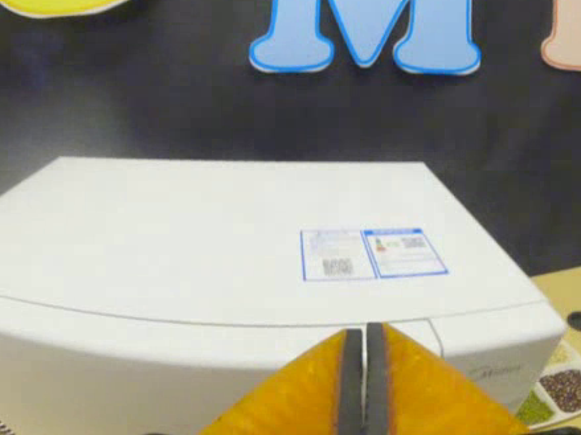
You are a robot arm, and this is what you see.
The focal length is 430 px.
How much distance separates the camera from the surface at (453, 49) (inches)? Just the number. 21.5
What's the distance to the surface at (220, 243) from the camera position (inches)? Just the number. 11.3
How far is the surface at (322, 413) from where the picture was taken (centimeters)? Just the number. 10.4
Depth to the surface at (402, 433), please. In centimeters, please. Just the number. 9.1
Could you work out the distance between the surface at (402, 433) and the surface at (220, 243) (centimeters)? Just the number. 21.3
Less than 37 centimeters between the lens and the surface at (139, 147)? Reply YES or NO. NO
